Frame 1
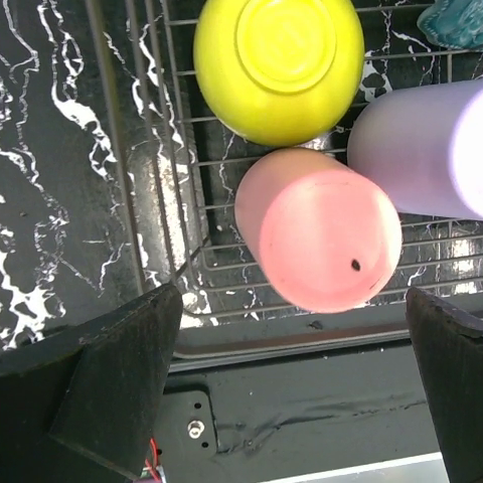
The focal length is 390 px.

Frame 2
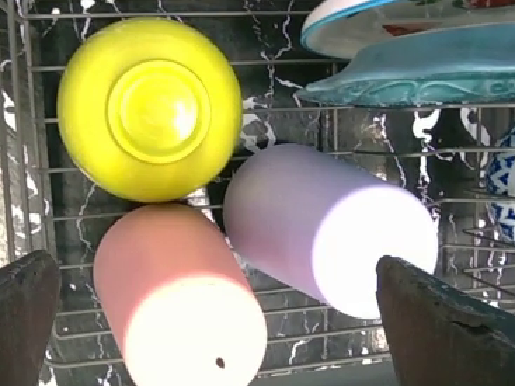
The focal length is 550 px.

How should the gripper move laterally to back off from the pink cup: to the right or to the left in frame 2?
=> right
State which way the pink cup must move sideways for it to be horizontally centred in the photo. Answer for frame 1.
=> left
